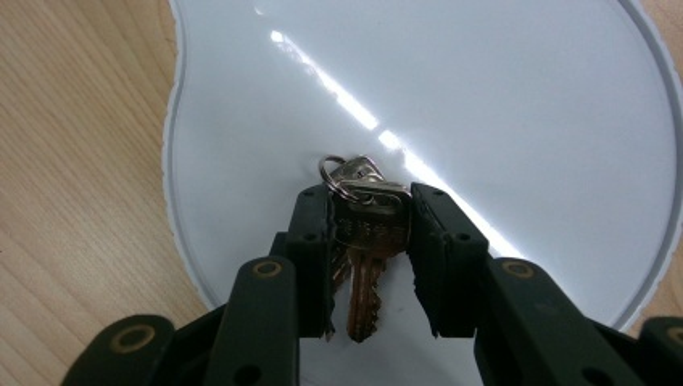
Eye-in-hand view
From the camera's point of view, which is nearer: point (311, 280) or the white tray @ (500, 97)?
point (311, 280)

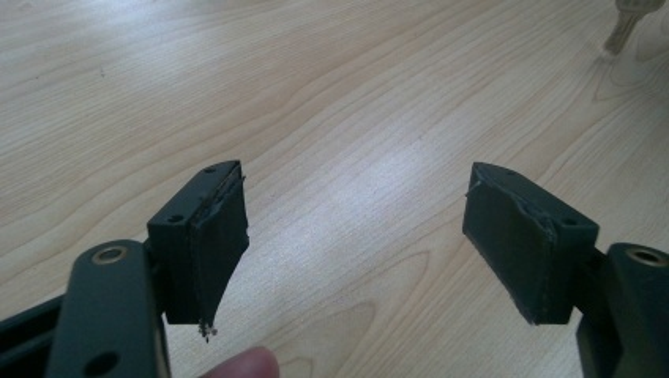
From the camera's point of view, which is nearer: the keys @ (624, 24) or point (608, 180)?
point (608, 180)

